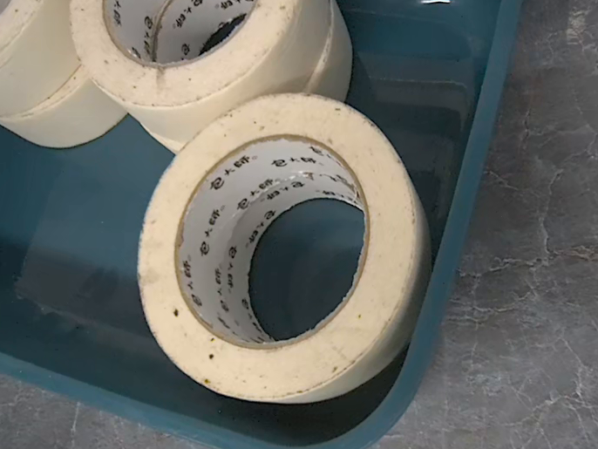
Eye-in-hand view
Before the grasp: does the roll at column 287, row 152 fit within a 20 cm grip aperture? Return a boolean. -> true
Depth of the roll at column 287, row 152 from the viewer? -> 24.7 cm
